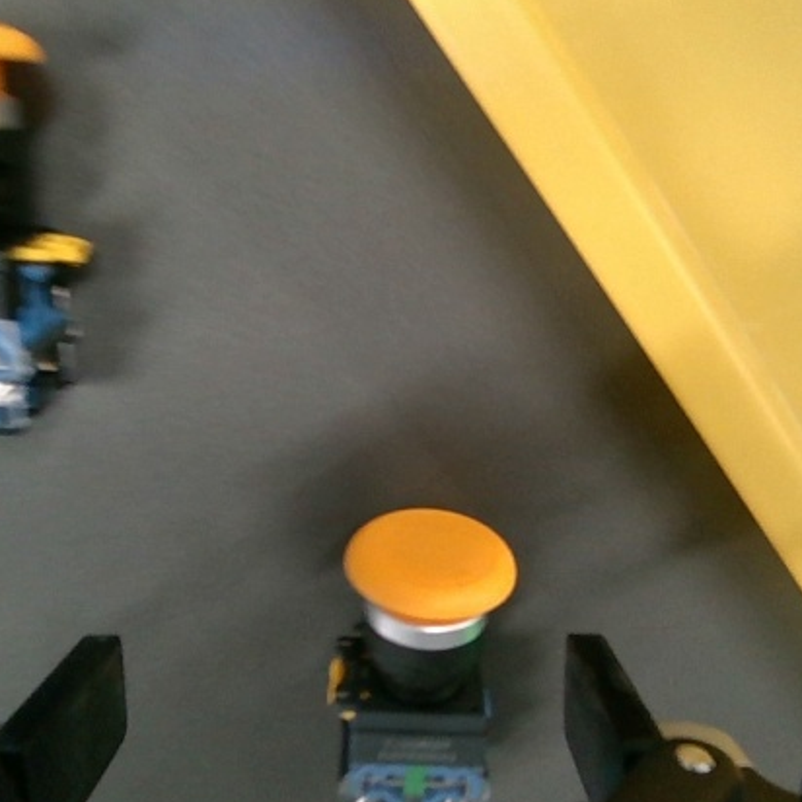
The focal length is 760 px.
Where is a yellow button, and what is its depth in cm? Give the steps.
Position in the image: (433, 567)
Edge pixels: (345, 565), (514, 565)
Span in the image = 514 - 345 = 169 px
Actual span ≈ 3.8 cm
Distance from the camera = focal length × actual span / span in the image = 760 × 3.8 / 169 = 17.1 cm
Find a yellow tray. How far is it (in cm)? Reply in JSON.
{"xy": [748, 111], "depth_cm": 16.1}
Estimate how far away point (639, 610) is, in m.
0.200
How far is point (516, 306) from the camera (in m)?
0.173
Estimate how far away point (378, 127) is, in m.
0.160
